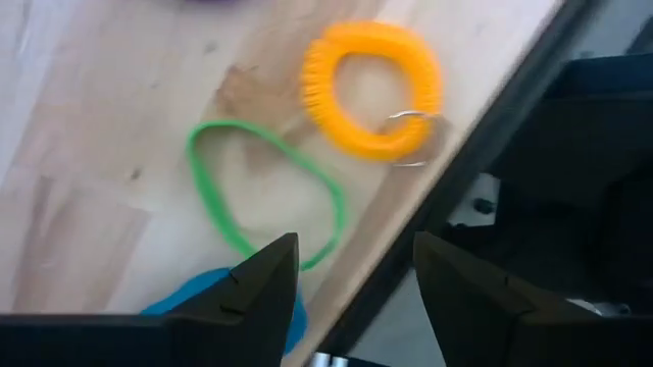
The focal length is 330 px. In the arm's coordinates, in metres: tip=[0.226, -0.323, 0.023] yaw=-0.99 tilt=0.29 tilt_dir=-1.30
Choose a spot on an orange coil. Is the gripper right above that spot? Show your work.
Orange coil: at (374, 39)
Going straight down, the gripper lands at: (334, 203)
Offset right in the image ~ 0.014 m
Offset up in the image ~ 0.061 m
Image right, in the arm's axes = (cos(yaw), sin(yaw)) = (cos(-0.99), sin(-0.99)) = (0.549, -0.836)
Image up, in the arm's axes = (-sin(yaw), cos(yaw)) = (0.836, 0.549)
Move = offset right * image right + offset up * image up = 0.014 * (0.549, -0.836) + 0.061 * (0.836, 0.549) = (0.059, 0.022) m
Target = tip + move = (0.226, -0.323) + (0.059, 0.022) = (0.285, -0.301) m
Distance to move = sqrt(0.059**2 + 0.022**2) = 0.063 m
Lined up (within 0.02 m)? 0.063 >= 0.02, so no
